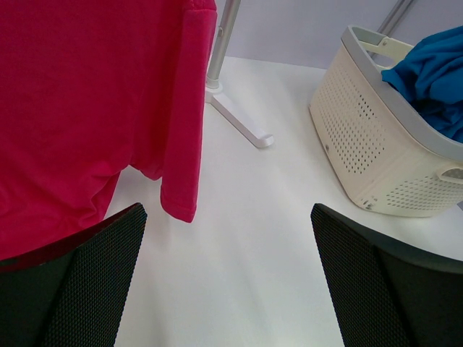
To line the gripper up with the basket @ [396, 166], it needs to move 25.7 cm to the right.
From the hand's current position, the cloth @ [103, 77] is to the left.
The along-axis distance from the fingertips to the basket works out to 21.6 cm.
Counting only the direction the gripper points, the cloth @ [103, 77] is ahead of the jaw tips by 14.0 cm.
